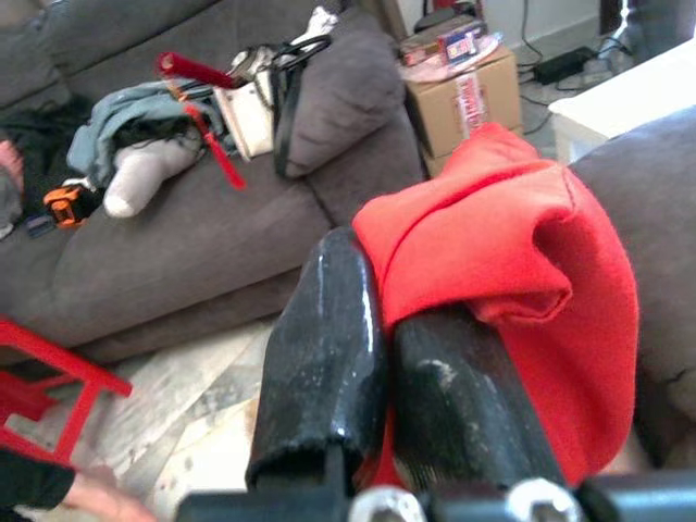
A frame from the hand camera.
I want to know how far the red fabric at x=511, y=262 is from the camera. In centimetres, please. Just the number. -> 5.7
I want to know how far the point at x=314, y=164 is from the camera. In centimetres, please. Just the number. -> 82.4
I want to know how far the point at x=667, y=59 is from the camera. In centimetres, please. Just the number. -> 82.7
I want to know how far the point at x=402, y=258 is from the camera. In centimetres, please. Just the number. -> 6.6
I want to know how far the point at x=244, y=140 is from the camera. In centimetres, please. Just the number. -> 95.6
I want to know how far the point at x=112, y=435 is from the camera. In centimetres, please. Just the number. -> 110.9
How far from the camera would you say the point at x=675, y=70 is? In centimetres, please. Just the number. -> 79.0
